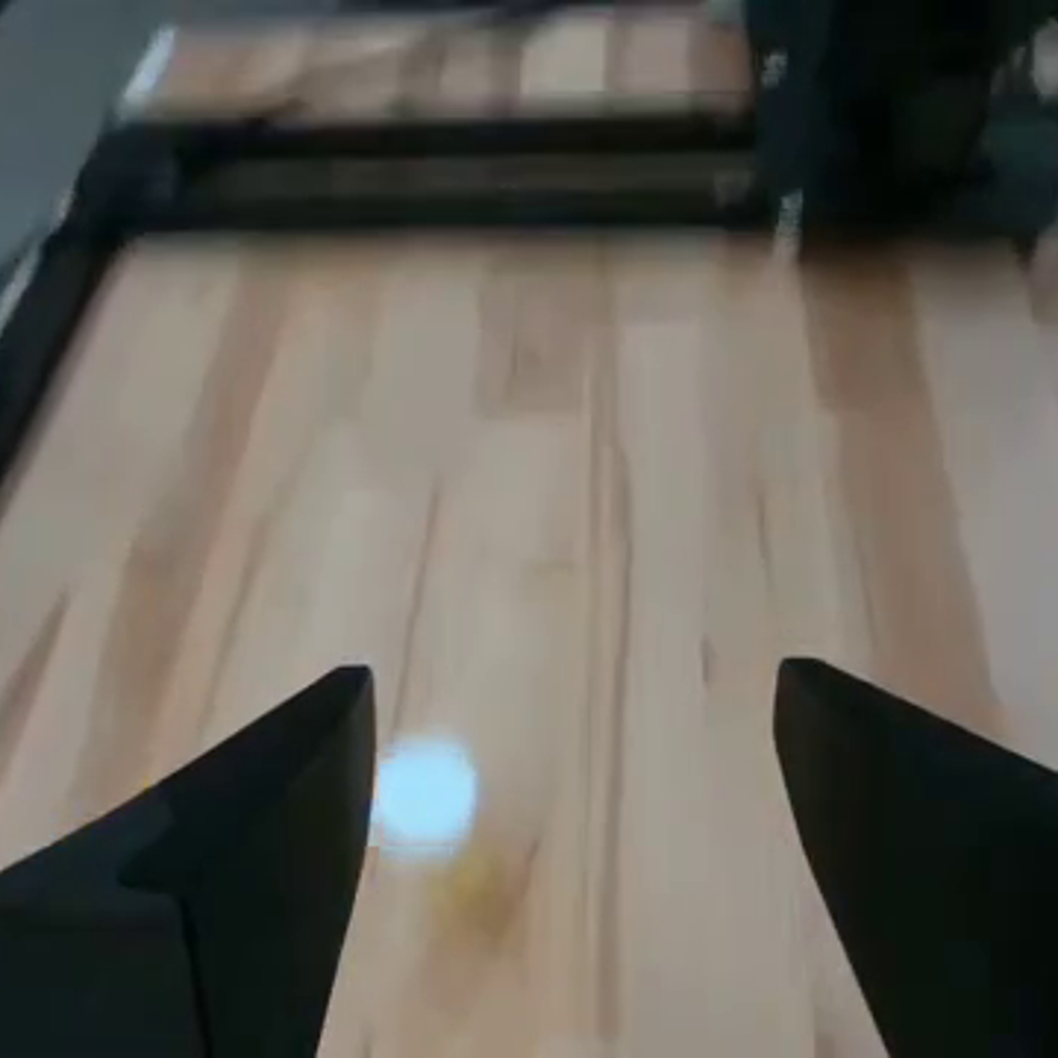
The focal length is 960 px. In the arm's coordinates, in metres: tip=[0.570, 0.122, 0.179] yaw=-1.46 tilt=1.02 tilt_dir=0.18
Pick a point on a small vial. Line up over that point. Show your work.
Small vial: at (424, 794)
Spot straight below the gripper: (595, 1022)
Gap right in the picture ~ -0.046 m
Gap up in the picture ~ 0.063 m
Picture right, in the arm's axes = (cos(yaw), sin(yaw)) = (cos(-1.46), sin(-1.46)) = (0.111, -0.994)
Picture up, in the arm's axes = (-sin(yaw), cos(yaw)) = (0.994, 0.111)
Move = gap right * picture right + gap up * picture up = -0.046 * (0.111, -0.994) + 0.063 * (0.994, 0.111) = (0.058, 0.053) m
New position = tip + move = (0.570, 0.122) + (0.058, 0.053) = (0.628, 0.175) m
Distance to move = sqrt(0.058**2 + 0.053**2) = 0.079 m
Lined up to begin with (within 0.02 m)? 0.079 >= 0.02, so no
